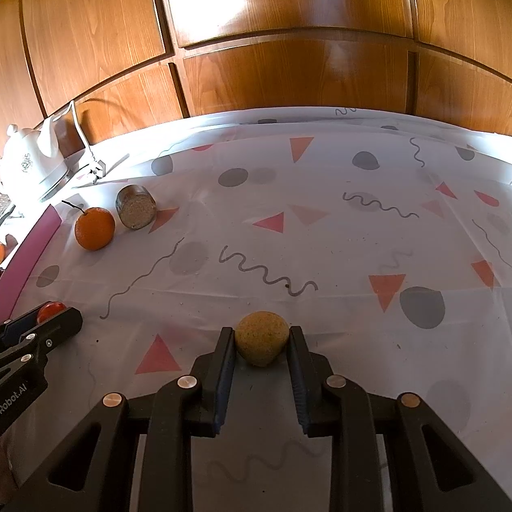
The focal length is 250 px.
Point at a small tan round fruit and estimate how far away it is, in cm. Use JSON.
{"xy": [262, 331], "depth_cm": 11.0}
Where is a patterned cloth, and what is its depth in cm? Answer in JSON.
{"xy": [427, 261], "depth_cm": 14.3}
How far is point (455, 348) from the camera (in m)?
0.10
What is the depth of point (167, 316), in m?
0.14
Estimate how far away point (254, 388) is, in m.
0.11
